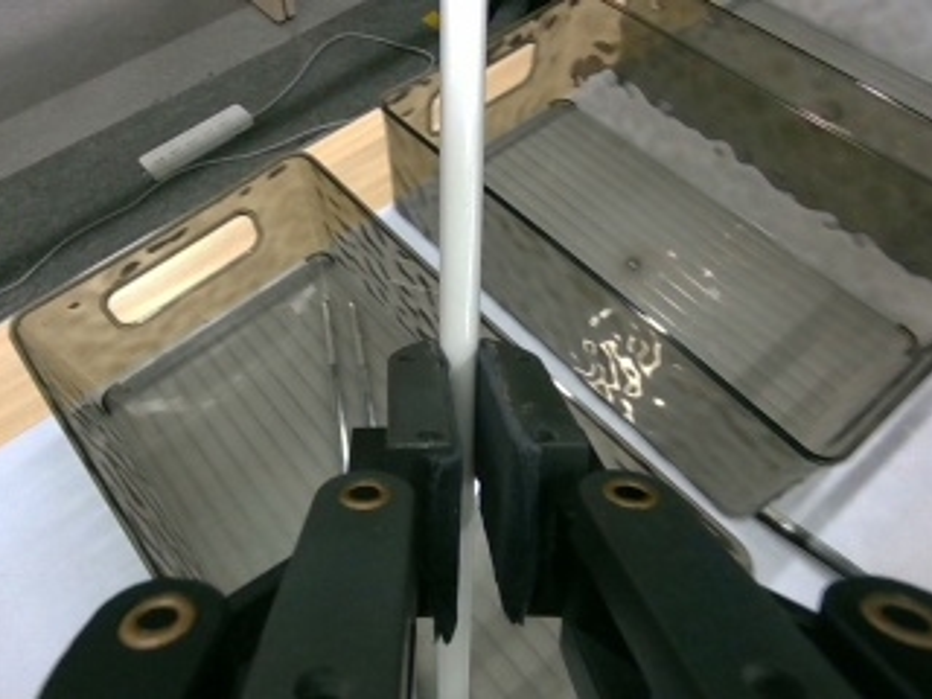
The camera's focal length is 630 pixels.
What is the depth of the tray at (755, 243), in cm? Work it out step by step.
Actual span ~ 20.4 cm
Edges: (570, 361), (838, 72)
Apparent span = sqrt((838 - 570)**2 + (361 - 72)**2) = 394 px
Depth = focal length * actual span / apparent span = 630 * 20.4 / 394 = 32.6 cm
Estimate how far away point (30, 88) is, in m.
1.56
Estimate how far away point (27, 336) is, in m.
0.27
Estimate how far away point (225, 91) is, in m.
1.51
